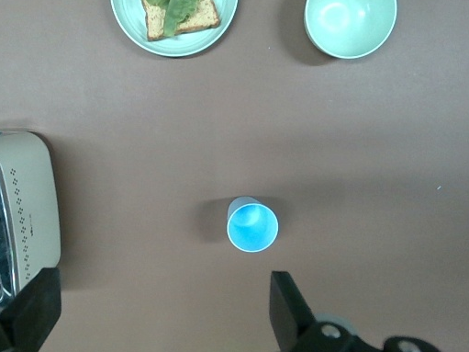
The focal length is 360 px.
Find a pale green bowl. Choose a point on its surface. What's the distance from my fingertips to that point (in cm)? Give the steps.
Where the fingertips would meet: at (165, 290), depth ≈ 16.4 cm
Pale green bowl: at (351, 4), depth ≈ 55.5 cm
Forward = object depth - fingertip depth = 55.5 - 16.4 = 39.1 cm
Right of the fingertips ≈ 26.8 cm
Down from the fingertips ≈ -30.0 cm
Straight-line distance = √(forward² + right² + down²) = √(39.1² + 26.8² + (-30.0)²) = 56.1 cm
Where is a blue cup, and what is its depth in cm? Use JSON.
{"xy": [251, 225], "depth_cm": 60.5}
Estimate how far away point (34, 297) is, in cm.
12.6
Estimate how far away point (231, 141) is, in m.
0.604
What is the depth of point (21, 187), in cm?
48.0
